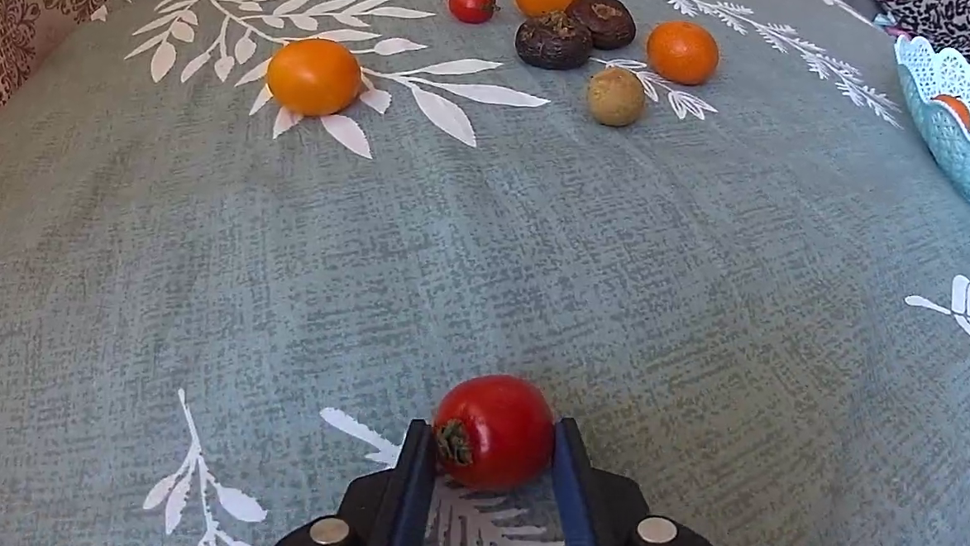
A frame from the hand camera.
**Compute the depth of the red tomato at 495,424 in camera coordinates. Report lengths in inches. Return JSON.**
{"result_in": 4.3}

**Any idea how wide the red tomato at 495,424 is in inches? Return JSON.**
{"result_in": 1.1}

